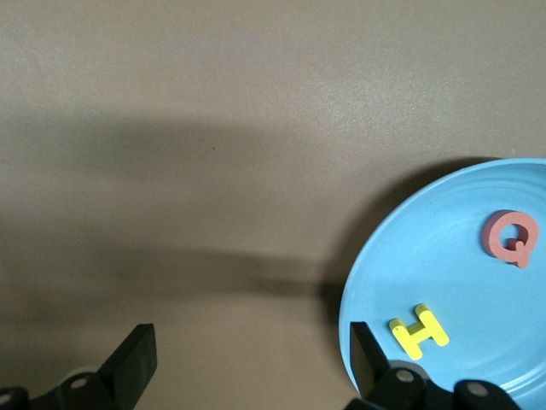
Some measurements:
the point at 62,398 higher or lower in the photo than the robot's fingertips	lower
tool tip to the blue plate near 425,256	12.2 centimetres
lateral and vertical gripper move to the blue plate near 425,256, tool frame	10.9 centimetres right and 2.1 centimetres up
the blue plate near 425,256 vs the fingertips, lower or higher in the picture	higher
